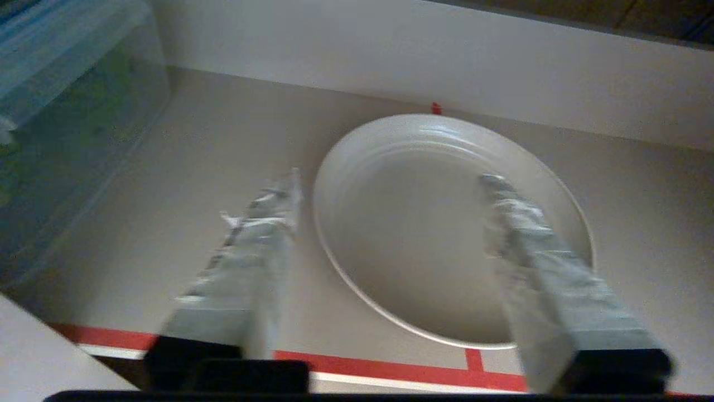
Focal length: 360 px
The z-distance from the camera to the spot at 202,47 is 32.8 cm.
The dish at pixel 424,223 appears at a camera distance of 25.9 cm.
The camera is separated from the spot at 642,282 by 26.4 cm.
In this photo, of the spot at 46,215 and the spot at 463,132, the more distant one is the spot at 463,132.
The distance of the spot at 66,277 from the dish at pixel 424,223 is about 22.2 cm.
